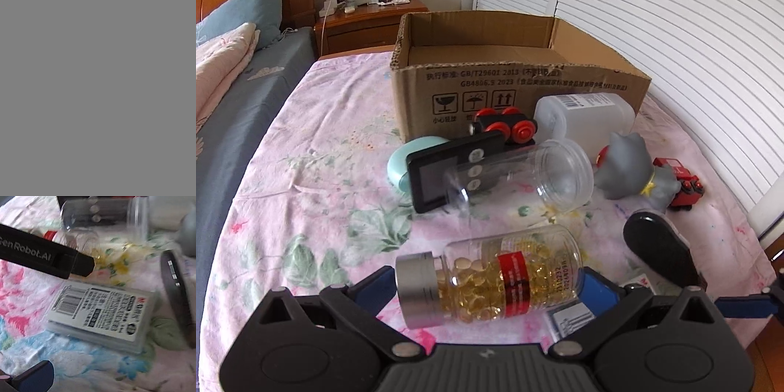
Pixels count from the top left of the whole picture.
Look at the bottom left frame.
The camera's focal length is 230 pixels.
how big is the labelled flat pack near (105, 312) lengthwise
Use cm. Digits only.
8.4

